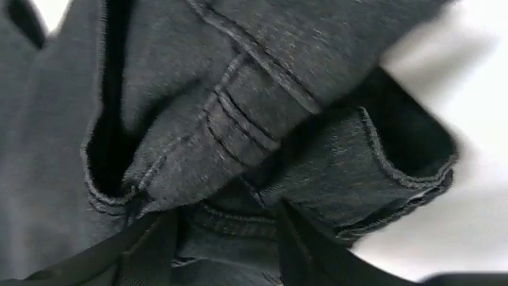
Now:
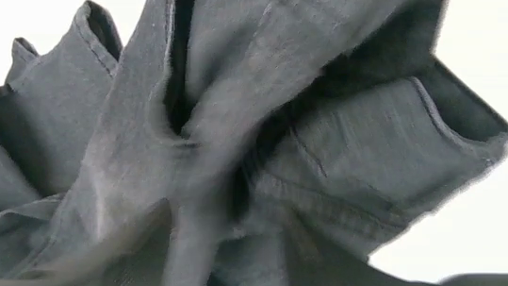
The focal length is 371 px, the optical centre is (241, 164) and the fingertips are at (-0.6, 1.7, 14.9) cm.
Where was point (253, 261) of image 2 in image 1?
[197, 279]
